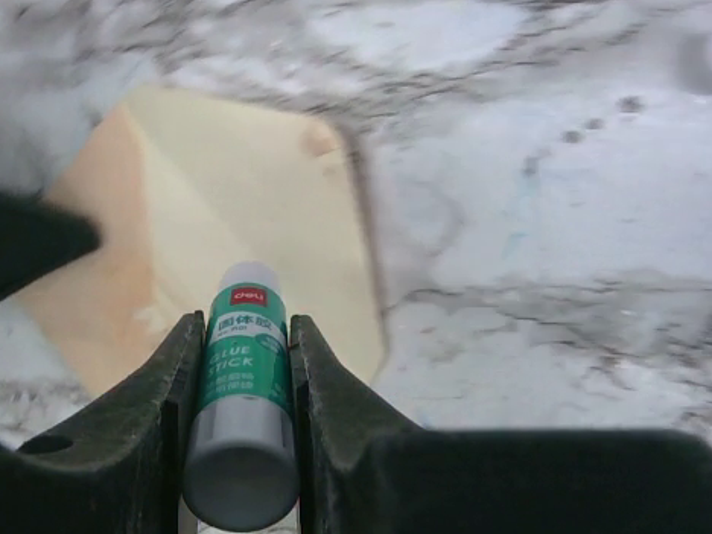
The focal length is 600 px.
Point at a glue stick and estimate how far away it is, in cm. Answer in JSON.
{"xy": [241, 467], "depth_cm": 9.6}
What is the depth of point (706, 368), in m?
0.20
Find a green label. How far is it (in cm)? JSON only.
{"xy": [245, 364], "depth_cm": 11.5}
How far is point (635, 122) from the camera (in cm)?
19.3
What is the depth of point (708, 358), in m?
0.20
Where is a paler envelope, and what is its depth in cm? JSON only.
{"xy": [198, 184], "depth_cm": 25.3}
